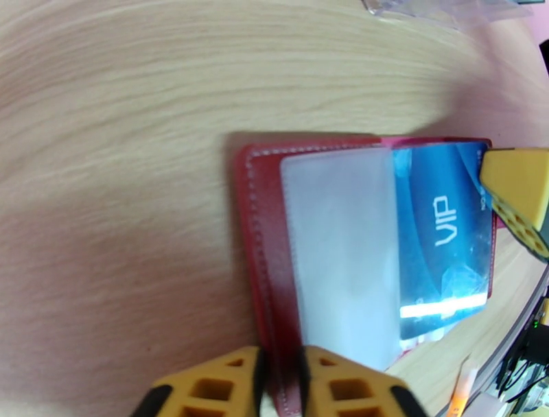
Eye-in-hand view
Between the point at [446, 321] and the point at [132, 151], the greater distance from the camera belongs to the point at [446, 321].
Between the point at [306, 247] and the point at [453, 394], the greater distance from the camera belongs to the point at [453, 394].
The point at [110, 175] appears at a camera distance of 6.9cm.
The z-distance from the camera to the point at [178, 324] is 8.0cm.
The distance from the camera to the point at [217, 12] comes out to 7.5cm.
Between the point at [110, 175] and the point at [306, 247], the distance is 6.1cm.
